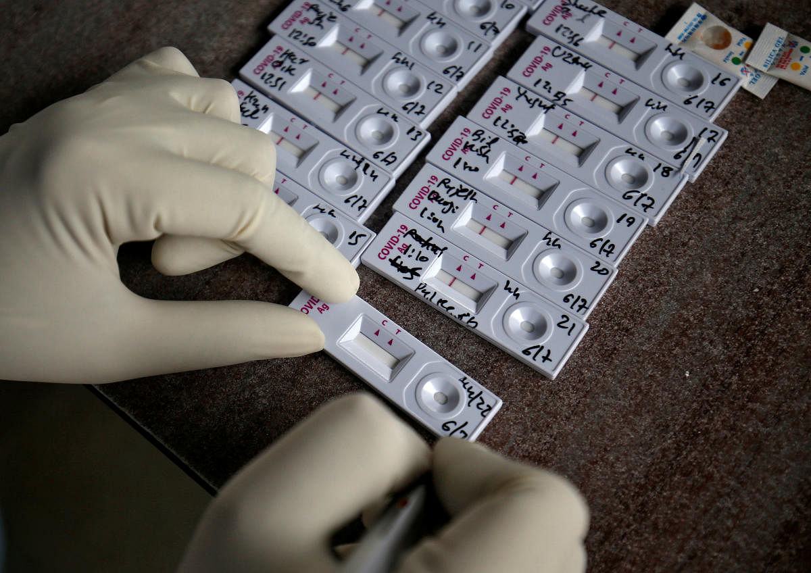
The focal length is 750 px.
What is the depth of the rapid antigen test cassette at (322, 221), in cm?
23.6
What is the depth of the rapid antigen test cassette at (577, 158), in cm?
24.7
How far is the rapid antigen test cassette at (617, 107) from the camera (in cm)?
25.2
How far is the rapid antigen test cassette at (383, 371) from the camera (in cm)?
21.8
